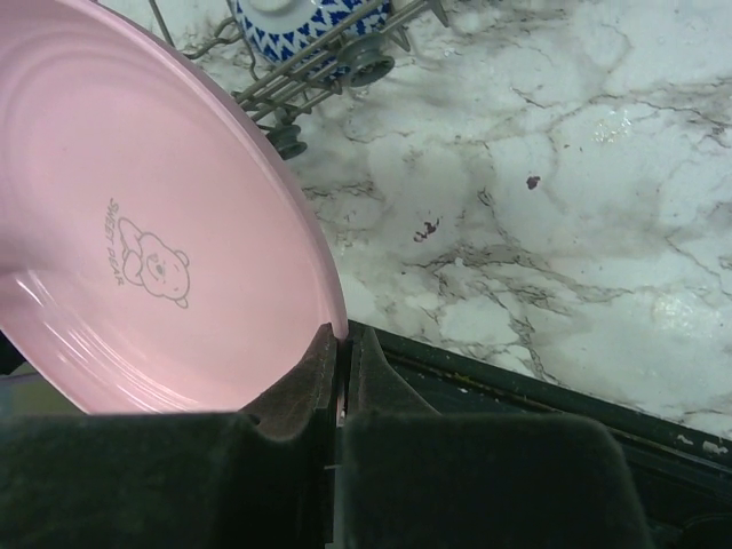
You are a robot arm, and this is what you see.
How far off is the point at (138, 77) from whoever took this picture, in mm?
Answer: Depth: 133 millimeters.
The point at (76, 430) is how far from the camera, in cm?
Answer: Around 3.3 centimeters.
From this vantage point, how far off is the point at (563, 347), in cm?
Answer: Estimated at 32.2 centimeters.
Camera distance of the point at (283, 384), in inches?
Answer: The camera is 3.7 inches from the point at (283, 384).
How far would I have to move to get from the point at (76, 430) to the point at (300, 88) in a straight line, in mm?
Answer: roughly 289 millimeters
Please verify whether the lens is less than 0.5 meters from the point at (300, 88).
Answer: Yes
